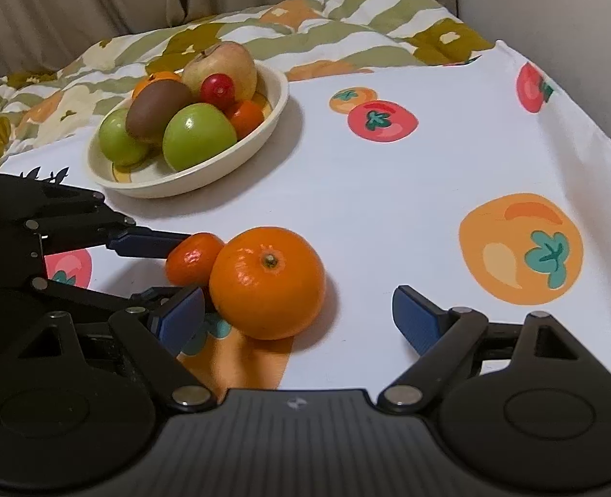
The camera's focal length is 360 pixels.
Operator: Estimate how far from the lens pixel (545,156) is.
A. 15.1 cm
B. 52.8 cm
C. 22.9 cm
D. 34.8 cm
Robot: C
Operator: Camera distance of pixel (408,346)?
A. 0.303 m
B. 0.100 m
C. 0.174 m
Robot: C
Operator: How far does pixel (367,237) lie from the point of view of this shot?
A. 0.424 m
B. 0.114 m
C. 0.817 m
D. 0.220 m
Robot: D
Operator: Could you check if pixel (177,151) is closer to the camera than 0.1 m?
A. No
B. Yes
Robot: A
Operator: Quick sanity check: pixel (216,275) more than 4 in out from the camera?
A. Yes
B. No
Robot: A
